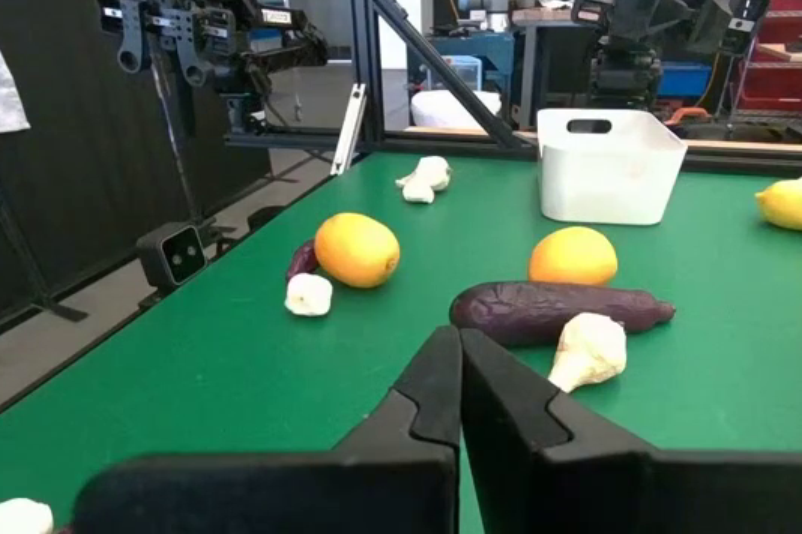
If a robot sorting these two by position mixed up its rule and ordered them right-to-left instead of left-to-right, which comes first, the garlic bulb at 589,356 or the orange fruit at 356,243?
the garlic bulb

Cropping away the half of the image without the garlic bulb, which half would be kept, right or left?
right

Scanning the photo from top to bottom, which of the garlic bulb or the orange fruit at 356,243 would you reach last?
the garlic bulb

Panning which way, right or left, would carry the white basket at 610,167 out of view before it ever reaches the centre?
left

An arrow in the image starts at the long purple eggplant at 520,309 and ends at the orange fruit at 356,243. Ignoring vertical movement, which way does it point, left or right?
left

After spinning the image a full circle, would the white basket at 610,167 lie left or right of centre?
right

